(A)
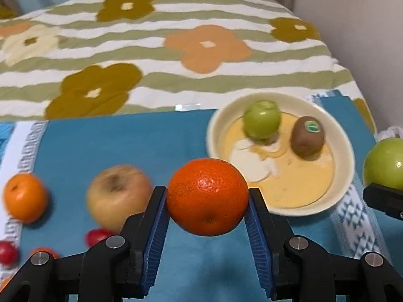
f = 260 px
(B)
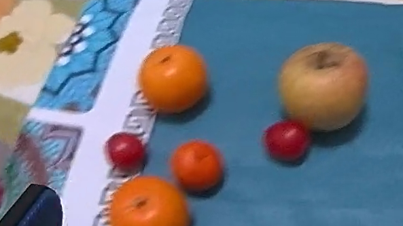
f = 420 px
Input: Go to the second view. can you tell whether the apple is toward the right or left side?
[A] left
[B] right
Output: [B]
